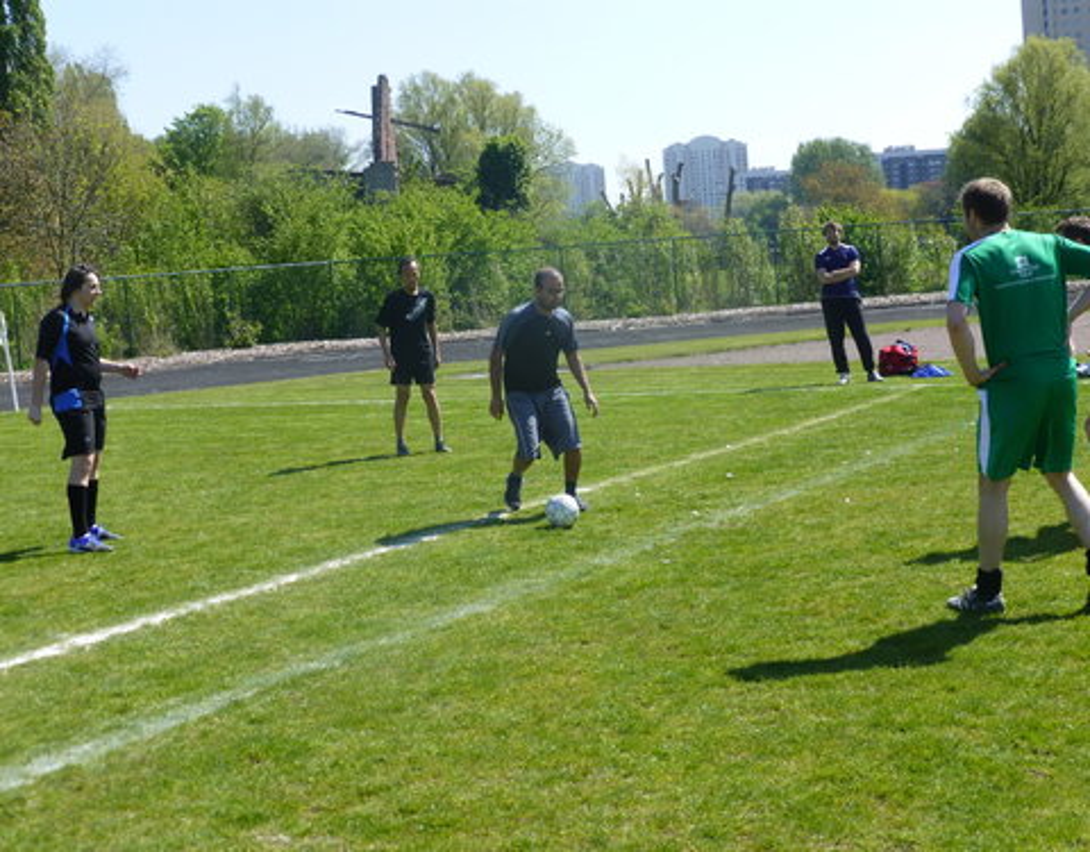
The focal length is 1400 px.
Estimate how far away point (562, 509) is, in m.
9.734
